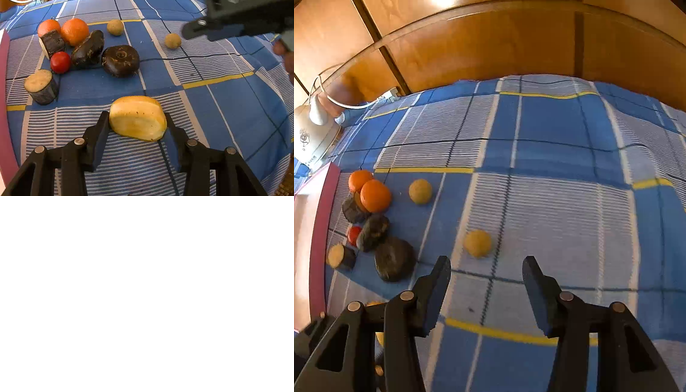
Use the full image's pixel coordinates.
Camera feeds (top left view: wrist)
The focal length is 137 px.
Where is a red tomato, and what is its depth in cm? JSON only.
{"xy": [60, 62], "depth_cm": 14.0}
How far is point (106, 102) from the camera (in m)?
0.13
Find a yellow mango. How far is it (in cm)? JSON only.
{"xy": [138, 117], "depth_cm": 9.9}
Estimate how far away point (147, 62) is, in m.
0.17
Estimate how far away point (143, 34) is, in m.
0.21
